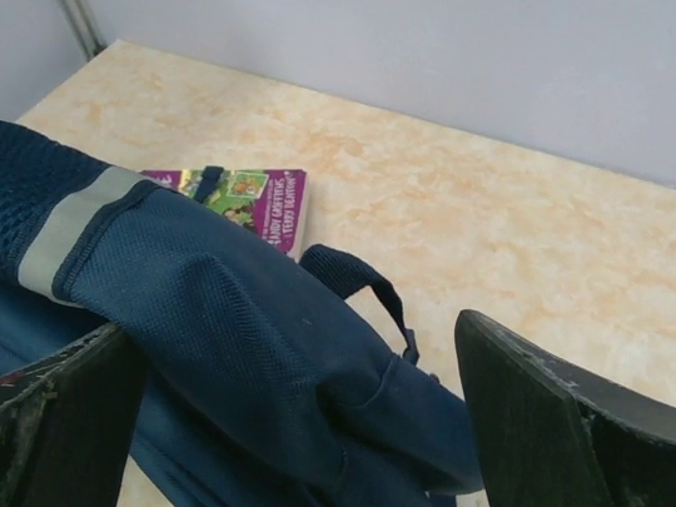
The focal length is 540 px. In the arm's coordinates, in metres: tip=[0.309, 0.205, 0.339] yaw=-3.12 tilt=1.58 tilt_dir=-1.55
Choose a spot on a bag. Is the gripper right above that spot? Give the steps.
Bag: at (3, 243)
Going straight down, the gripper lands at: (303, 322)
Error right in the picture ≈ -0.077 m
Error up in the picture ≈ 0.011 m
Picture right, in the arm's axes = (cos(yaw), sin(yaw)) = (cos(-3.12), sin(-3.12)) = (-1.000, -0.022)
Picture up, in the arm's axes = (-sin(yaw), cos(yaw)) = (0.022, -1.000)
Move = error right * picture right + error up * picture up = -0.077 * (-1.000, -0.022) + 0.011 * (0.022, -1.000) = (0.077, -0.009) m
Goal = tip + move = (0.309, 0.205) + (0.077, -0.009) = (0.386, 0.196) m
Distance to move = sqrt(0.077^2 + (-0.009)^2) = 0.078 m
Lined up (within 0.02 m)? 0.078 >= 0.02, so no
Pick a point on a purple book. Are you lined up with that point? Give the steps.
Purple book: at (261, 194)
Going straight down, the gripper lands at: (303, 322)
Error right in the picture ≈ -0.078 m
Error up in the picture ≈ 0.343 m
Picture right, in the arm's axes = (cos(yaw), sin(yaw)) = (cos(-3.12), sin(-3.12)) = (-1.000, -0.022)
Picture up, in the arm's axes = (-sin(yaw), cos(yaw)) = (0.022, -1.000)
Move = error right * picture right + error up * picture up = -0.078 * (-1.000, -0.022) + 0.343 * (0.022, -1.000) = (0.086, -0.341) m
Goal = tip + move = (0.309, 0.205) + (0.086, -0.341) = (0.395, -0.136) m
Distance to move = sqrt(0.086^2 + (-0.341)^2) = 0.352 m
Lined up (within 0.02 m)? 0.352 >= 0.02, so no
